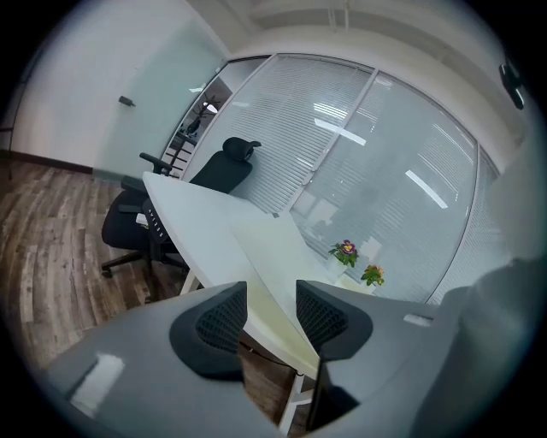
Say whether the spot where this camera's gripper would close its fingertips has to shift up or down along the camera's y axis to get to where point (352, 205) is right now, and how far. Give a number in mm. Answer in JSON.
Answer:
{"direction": "up", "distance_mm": 117}

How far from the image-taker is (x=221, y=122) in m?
0.97

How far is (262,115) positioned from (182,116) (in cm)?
140.3

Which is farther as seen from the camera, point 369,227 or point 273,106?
point 273,106

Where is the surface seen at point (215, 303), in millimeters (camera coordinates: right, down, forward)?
(-37, 55, 70)

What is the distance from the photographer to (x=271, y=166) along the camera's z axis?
0.79 m

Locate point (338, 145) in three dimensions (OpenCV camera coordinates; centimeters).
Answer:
(39.0, -42.5, 65.5)

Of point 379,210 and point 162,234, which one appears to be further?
point 379,210

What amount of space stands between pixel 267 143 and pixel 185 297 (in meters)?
0.93

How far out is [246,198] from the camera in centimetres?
83.8

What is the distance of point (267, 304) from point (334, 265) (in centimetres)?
39.6

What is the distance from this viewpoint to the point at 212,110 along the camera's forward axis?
1.43 metres

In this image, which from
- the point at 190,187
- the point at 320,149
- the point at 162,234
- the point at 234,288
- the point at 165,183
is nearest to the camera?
the point at 234,288

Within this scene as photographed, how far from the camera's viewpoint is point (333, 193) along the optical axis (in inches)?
26.07

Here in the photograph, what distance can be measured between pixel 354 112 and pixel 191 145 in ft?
7.02

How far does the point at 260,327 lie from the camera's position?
12.7 centimetres

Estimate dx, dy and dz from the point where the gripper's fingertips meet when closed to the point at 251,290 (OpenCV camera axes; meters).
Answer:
(-0.040, 0.057, 0.068)

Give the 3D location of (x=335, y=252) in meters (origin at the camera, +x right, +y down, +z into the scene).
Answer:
(0.251, 0.142, 0.477)

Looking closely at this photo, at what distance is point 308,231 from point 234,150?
668 millimetres

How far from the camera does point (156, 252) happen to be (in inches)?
18.69

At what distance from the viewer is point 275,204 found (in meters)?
0.77

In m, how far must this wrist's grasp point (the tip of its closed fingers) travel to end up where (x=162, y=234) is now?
0.22

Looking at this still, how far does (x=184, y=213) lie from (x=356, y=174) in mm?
790

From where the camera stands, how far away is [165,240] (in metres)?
0.18

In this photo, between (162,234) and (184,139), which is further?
(184,139)

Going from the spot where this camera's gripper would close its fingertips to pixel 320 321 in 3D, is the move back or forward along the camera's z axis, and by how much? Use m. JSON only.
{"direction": "back", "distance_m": 0.046}

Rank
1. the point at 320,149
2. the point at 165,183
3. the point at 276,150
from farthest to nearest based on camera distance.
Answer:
the point at 276,150, the point at 320,149, the point at 165,183
